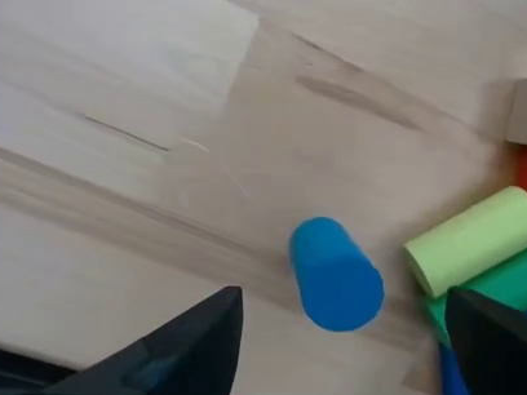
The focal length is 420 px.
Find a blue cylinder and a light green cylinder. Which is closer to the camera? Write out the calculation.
Blue cylinder: at (336, 275), depth ~ 15.2 cm
Light green cylinder: at (500, 226), depth ~ 19.3 cm
Compare the depths: 15.2 < 19.3
Closer to the camera: blue cylinder
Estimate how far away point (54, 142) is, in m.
0.186
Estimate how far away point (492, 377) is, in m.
0.082
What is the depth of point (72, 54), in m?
0.176
